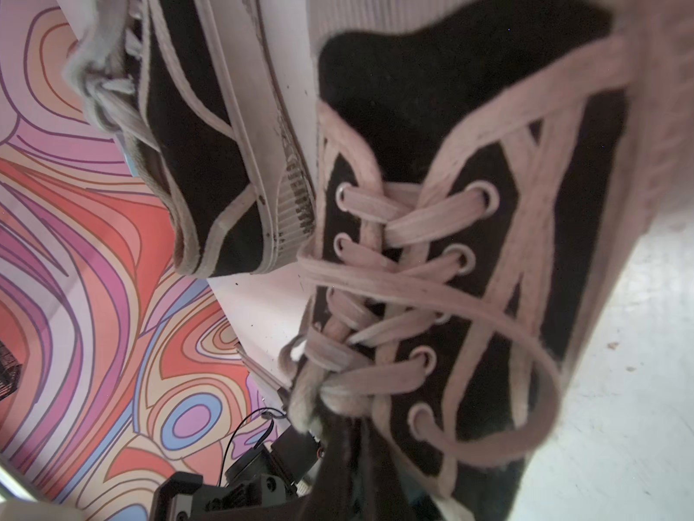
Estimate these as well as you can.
**What move in the plane normal to the approach direction makes the tool tip face the shoe at (407,113) head-on?
A) 1.2 centimetres to the right; 8.6 centimetres up
B) 1.2 centimetres to the right; 8.6 centimetres down**
A) 1.2 centimetres to the right; 8.6 centimetres up

